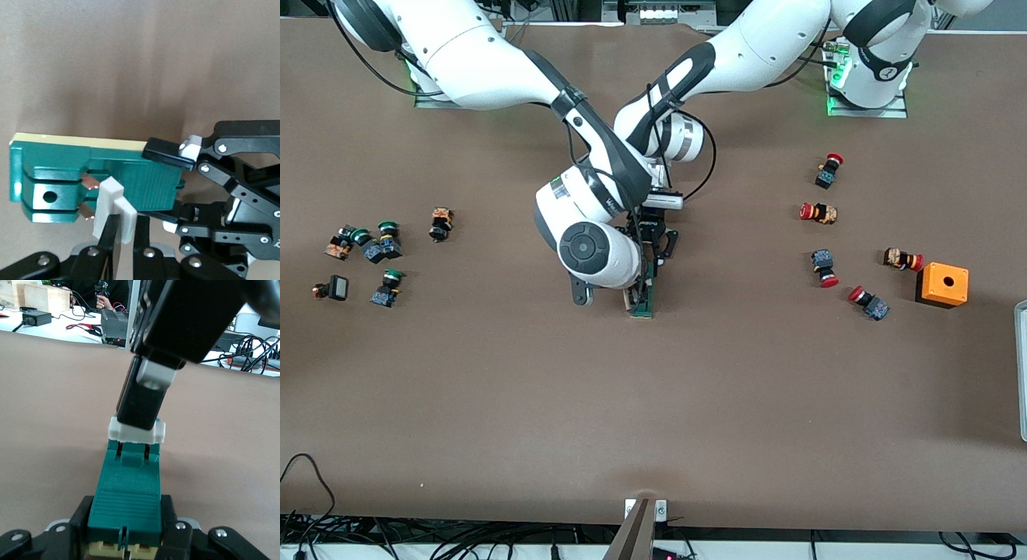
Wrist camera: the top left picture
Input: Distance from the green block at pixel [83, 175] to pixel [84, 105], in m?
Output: Close to 0.054 metres.
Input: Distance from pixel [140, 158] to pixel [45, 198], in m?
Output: Close to 0.067 metres.
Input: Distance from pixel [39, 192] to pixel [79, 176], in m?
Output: Close to 0.026 metres.
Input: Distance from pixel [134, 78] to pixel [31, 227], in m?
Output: Close to 0.147 metres.
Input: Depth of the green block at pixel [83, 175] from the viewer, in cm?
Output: About 17.8 centimetres.
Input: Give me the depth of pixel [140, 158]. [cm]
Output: It's about 19.6 centimetres away.
